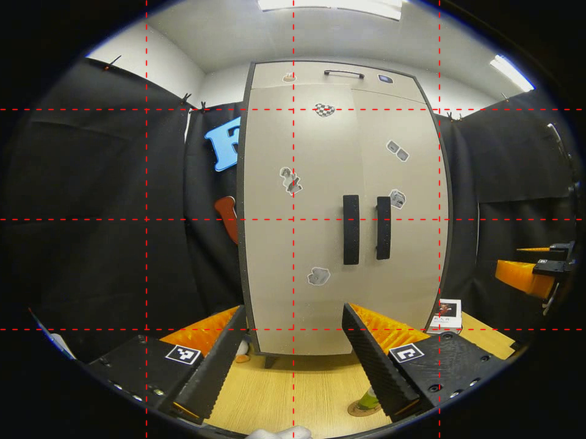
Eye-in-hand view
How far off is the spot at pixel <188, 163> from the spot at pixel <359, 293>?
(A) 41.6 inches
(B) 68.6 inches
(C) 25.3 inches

A

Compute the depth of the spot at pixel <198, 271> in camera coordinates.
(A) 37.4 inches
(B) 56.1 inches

A

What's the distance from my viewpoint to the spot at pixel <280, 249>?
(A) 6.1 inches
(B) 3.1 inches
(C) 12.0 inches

C

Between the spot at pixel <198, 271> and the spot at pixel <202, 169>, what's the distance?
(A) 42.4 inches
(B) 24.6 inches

B

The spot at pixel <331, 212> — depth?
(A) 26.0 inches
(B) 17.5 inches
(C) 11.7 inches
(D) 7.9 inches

C

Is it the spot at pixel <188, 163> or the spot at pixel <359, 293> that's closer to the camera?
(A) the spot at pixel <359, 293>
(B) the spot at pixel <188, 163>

A

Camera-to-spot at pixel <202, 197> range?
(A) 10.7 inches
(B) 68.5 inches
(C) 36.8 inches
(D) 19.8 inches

C

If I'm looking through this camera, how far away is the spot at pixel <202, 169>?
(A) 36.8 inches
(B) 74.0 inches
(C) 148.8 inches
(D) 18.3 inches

A

